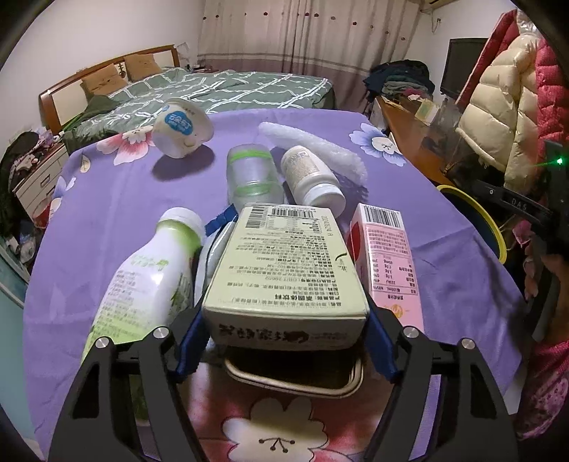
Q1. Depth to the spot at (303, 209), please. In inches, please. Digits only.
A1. 6.4

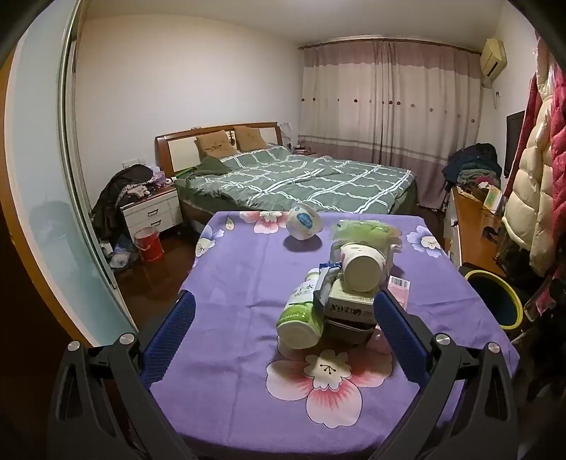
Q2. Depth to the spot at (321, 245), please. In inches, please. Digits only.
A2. 19.9

